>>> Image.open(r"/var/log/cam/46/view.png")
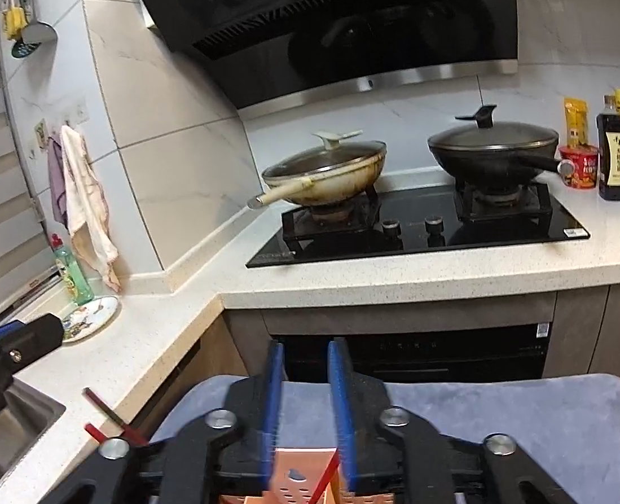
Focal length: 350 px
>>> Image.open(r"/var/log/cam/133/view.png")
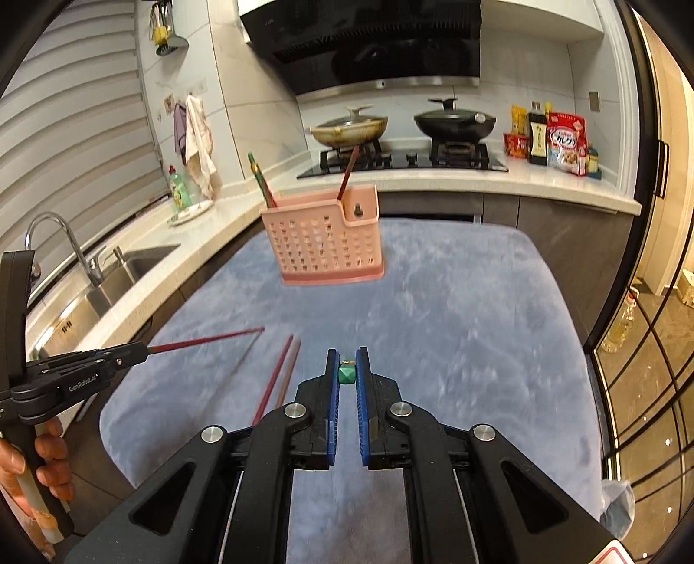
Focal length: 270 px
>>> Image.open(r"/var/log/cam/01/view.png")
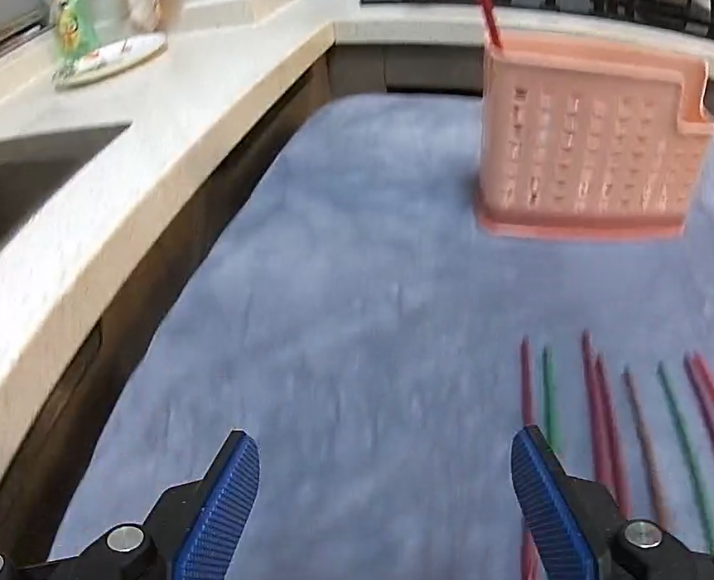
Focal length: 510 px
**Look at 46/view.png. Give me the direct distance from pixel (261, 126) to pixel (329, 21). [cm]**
46.8

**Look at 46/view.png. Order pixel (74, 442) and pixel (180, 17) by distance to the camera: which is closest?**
pixel (74, 442)

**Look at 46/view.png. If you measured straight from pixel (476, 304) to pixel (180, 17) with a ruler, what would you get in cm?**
94.3

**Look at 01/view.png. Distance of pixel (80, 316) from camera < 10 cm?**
no

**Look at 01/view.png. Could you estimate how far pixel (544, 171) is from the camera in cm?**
34.8

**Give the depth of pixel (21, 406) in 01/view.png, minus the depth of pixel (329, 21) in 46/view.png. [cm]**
-52.2

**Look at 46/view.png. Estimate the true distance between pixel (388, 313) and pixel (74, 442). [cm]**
58.4

